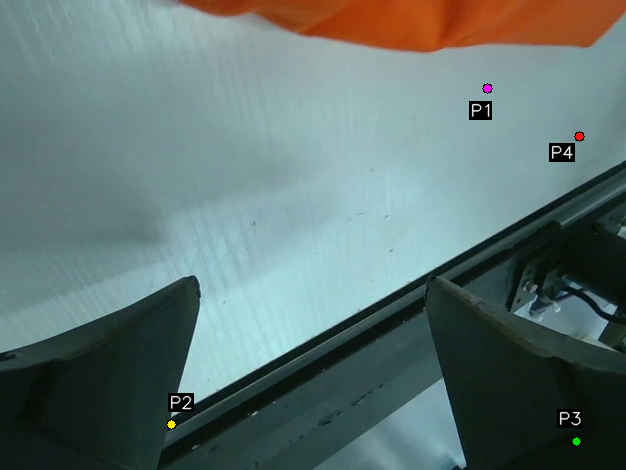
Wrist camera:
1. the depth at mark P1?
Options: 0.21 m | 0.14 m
0.21 m
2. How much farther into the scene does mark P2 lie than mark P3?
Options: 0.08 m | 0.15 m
0.15 m
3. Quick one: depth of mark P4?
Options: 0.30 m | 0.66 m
0.30 m
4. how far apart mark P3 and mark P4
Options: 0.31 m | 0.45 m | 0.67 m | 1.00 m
0.31 m
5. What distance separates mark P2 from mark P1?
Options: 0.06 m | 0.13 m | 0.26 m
0.26 m
